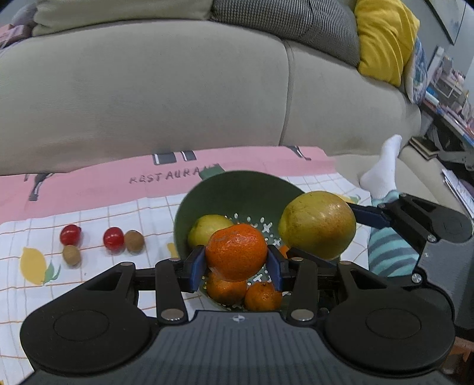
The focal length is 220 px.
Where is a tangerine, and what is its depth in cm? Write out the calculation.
Position in the image: (236, 250)
Edges: (207, 263), (266, 244)
Size in pixels = √((266 − 207)² + (263 − 244)²) = 62 px
True size ≈ 4.0 cm
Depth = focal length × true size / size in pixels = 220 × 4.0 / 62 = 14.2 cm
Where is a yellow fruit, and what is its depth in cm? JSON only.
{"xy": [316, 224], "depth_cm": 15.6}
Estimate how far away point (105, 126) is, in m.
0.348
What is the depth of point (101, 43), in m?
0.277
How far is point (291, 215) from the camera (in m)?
0.166
